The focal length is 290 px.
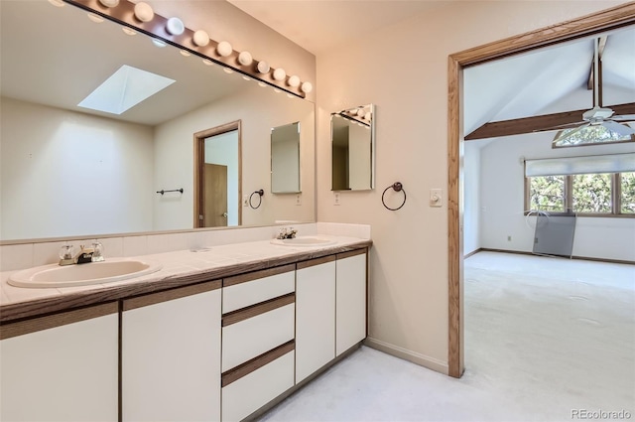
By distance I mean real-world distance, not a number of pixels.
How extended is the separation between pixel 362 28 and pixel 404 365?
2.46 metres

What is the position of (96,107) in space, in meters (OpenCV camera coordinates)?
(-1.10, -0.52, 1.44)

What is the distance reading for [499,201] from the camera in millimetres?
6707

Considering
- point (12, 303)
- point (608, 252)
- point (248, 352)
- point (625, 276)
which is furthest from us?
point (608, 252)

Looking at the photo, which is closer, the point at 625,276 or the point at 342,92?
the point at 342,92

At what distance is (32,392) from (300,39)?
249 cm

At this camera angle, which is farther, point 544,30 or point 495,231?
point 495,231

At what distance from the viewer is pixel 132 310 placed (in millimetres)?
984

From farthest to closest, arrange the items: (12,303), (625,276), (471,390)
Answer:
(625,276), (471,390), (12,303)

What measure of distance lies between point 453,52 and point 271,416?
238 centimetres

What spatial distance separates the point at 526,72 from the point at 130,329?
4933 millimetres

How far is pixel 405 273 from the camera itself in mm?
2068

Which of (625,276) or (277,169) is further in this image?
(625,276)

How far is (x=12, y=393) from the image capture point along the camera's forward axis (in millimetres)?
779

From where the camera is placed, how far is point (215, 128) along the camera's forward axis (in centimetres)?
191

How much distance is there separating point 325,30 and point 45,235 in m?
2.15

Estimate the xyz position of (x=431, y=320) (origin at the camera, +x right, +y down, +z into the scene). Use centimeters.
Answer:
(77, 74, 195)

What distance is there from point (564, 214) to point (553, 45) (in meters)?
5.91

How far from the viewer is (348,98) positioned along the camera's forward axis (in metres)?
2.36

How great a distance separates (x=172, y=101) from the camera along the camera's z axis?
66.9 inches

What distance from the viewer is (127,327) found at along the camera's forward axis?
0.97m

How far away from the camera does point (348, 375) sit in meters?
1.86

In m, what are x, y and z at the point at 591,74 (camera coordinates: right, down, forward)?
(4.73, -2.34, 4.95)
